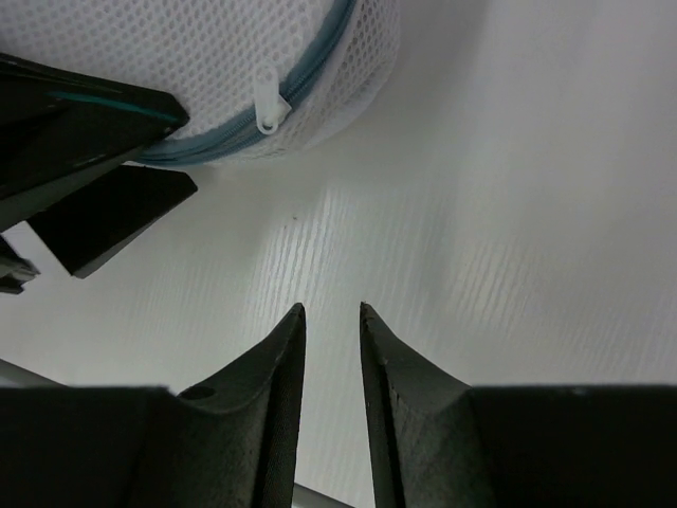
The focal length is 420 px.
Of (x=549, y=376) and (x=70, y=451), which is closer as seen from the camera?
(x=70, y=451)

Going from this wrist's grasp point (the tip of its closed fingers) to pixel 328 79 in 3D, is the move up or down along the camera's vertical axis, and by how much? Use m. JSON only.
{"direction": "up", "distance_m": 0.081}

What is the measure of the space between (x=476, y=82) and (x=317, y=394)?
0.202 m

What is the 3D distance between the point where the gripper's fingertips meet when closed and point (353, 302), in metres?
0.098

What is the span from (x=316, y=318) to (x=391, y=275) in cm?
5.3

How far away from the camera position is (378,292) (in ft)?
0.794

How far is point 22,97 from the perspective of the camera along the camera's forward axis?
0.129 m

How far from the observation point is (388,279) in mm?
240

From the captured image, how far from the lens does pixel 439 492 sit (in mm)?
52

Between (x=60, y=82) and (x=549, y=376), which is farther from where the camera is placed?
(x=549, y=376)

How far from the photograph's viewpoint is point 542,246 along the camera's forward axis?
0.218 m

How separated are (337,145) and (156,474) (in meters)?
0.219

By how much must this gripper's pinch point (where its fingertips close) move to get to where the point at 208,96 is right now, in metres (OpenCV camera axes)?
(-0.042, -0.075, -0.008)

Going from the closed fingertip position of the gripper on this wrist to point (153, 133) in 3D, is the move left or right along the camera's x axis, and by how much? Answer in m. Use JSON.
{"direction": "left", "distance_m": 0.061}

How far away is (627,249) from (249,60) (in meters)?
0.201

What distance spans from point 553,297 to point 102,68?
230mm

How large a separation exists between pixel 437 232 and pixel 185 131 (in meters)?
0.141

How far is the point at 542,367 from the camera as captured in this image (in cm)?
22.4

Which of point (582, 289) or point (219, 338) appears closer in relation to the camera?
point (582, 289)

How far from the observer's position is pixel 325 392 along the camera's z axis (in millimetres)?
256

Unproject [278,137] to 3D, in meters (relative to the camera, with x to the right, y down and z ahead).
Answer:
(-0.020, -0.041, 0.144)

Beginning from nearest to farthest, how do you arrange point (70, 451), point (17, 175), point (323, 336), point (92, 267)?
point (70, 451), point (17, 175), point (92, 267), point (323, 336)

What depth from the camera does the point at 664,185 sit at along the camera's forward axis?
0.661ft

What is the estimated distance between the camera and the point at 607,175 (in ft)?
0.679

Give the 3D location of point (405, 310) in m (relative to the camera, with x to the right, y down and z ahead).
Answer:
(0.040, 0.032, 0.239)

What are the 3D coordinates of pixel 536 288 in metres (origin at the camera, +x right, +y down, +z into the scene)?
(0.107, 0.018, 0.220)

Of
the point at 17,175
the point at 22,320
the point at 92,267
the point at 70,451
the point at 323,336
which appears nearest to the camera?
the point at 70,451
